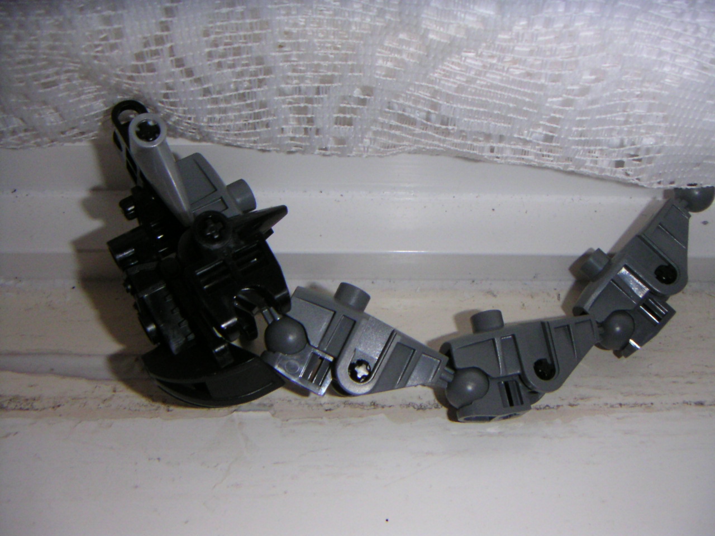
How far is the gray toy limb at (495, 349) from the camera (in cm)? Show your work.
Opposite edges: (261, 358), (686, 247)
Actual size ≈ 11.1 cm
Apparent size = sqrt((686 - 261)^2 + (358 - 247)^2) = 439 px
Focal length ≈ 760 px
Distance from the camera = focal length * actual size / apparent size = 760 * 11.1 / 439 = 19.2 cm
